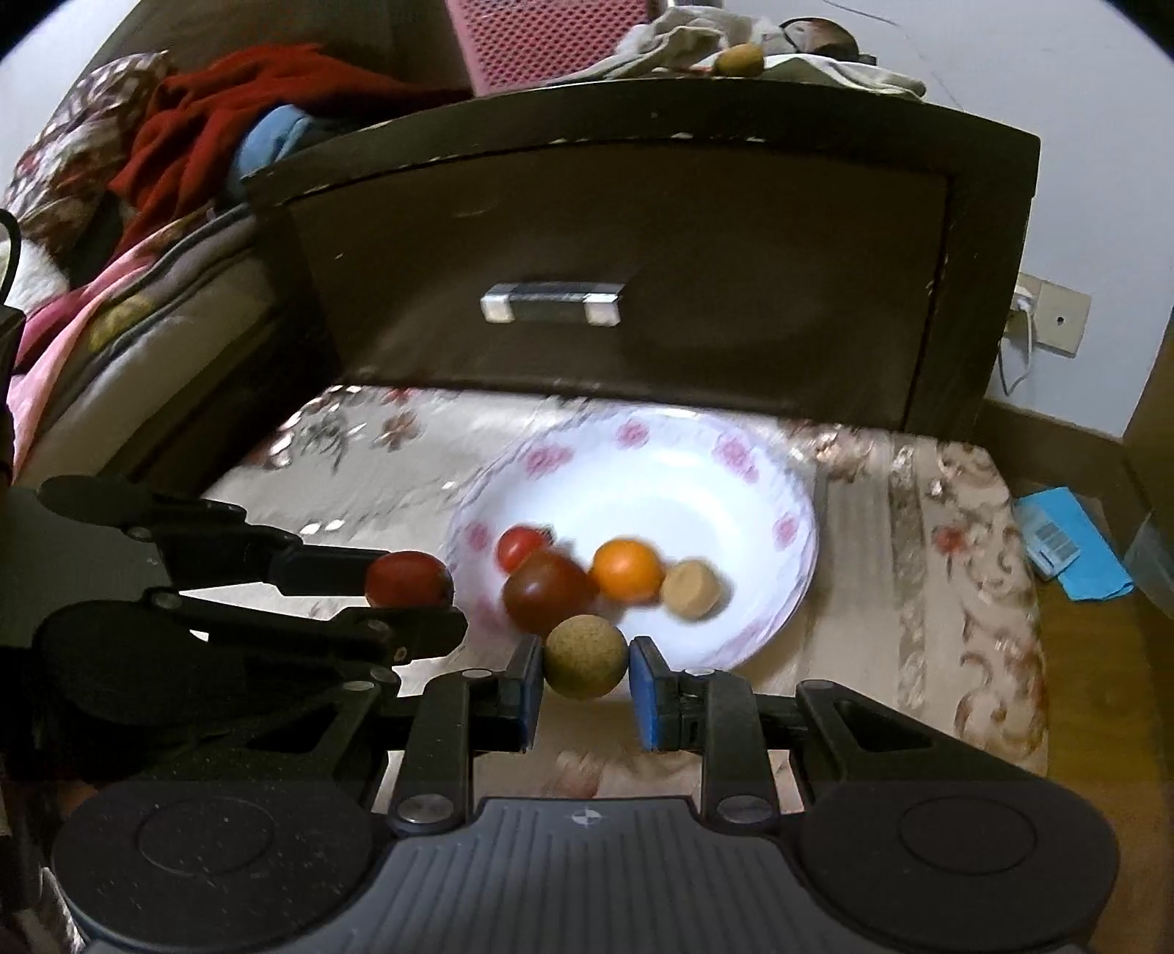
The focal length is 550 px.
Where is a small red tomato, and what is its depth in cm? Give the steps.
Location: (521, 547)
Opposite edges: (496, 561), (540, 529)
Size in pixels = sqrt((540 - 496)^2 + (561 - 529)^2) = 54 px
Real size ≈ 2.7 cm
Distance = focal length * real size / size in pixels = 550 * 2.7 / 54 = 27.5 cm
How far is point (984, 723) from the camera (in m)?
0.181
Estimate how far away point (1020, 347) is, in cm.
52.5
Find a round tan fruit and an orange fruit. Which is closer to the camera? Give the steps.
Round tan fruit: at (585, 654), depth ≈ 13.4 cm
Orange fruit: at (626, 570), depth ≈ 24.1 cm
Compare the depths: 13.4 < 24.1
Closer: round tan fruit
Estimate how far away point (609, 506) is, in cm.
30.2
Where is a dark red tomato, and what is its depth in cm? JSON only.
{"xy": [547, 591], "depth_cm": 23.0}
